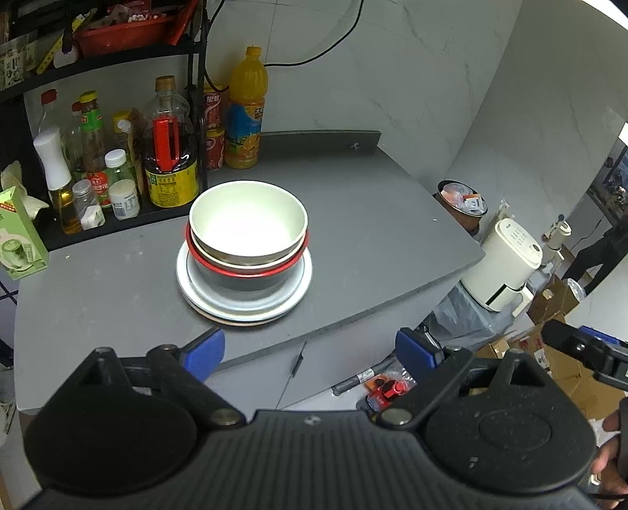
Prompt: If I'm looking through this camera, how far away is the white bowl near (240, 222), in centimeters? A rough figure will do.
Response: 38 cm

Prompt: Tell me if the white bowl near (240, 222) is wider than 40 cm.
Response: no

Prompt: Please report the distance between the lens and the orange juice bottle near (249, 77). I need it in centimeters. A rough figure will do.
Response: 48 cm

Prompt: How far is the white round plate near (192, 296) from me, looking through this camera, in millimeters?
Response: 364 mm

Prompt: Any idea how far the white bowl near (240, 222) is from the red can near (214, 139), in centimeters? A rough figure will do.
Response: 30 cm

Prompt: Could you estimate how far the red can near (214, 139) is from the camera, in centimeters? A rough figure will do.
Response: 56 cm

